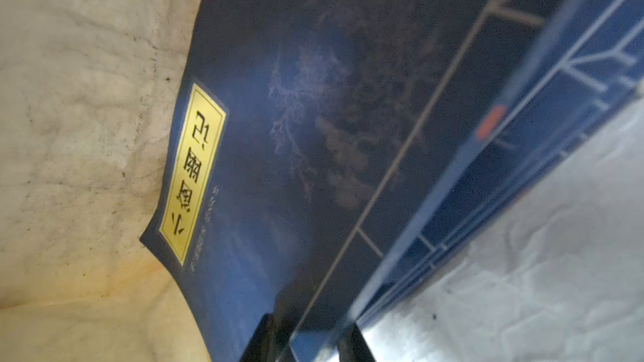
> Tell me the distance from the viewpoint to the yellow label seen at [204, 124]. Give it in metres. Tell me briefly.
About 0.134 m.
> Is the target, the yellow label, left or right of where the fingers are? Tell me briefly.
The yellow label? left.
